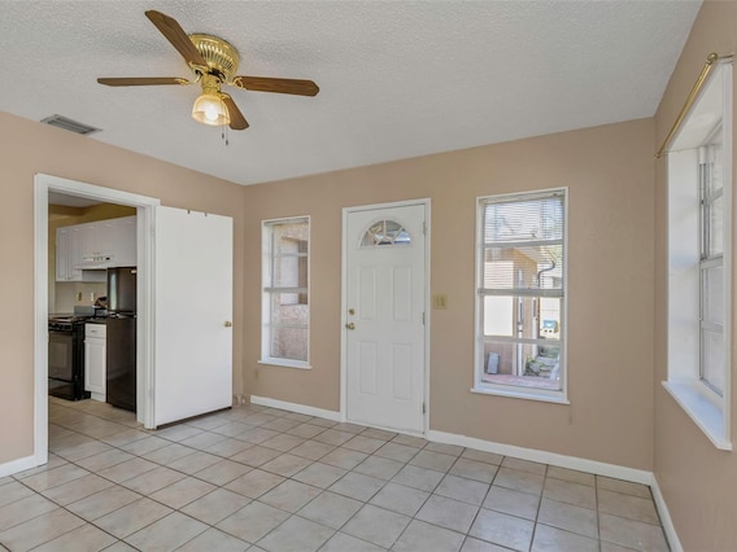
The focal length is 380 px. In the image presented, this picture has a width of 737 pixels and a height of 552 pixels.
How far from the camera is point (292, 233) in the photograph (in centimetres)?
434

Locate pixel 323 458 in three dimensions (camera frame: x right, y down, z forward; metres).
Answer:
(-0.35, 1.43, 3.00)

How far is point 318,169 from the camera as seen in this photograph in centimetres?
392

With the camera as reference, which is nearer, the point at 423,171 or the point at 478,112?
the point at 478,112

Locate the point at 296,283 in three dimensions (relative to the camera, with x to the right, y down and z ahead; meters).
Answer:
(-0.80, 0.08, 4.30)

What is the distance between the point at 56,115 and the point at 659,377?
14.5 feet

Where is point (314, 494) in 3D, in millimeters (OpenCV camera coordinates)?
(-342, 1407, 2468)

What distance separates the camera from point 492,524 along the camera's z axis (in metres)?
2.14

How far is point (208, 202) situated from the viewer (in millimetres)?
4180

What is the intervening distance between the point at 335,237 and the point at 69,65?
2313mm

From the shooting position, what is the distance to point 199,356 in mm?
3921

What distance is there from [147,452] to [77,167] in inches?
92.2

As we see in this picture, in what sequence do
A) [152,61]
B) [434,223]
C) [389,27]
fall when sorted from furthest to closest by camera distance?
[434,223] > [152,61] > [389,27]

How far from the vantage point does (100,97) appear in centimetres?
251

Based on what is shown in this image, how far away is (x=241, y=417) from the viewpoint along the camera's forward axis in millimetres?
3949

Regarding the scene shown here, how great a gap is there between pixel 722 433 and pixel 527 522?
1.22 meters

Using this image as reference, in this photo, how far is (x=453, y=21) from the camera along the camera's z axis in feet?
5.64

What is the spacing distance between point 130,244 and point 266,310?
1.70 metres

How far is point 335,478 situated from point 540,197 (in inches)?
103

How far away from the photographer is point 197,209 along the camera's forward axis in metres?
4.08

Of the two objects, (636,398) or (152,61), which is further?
(636,398)

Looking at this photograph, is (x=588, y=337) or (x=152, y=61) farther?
(x=588, y=337)

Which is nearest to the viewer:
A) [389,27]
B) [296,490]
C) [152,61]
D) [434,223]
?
[389,27]
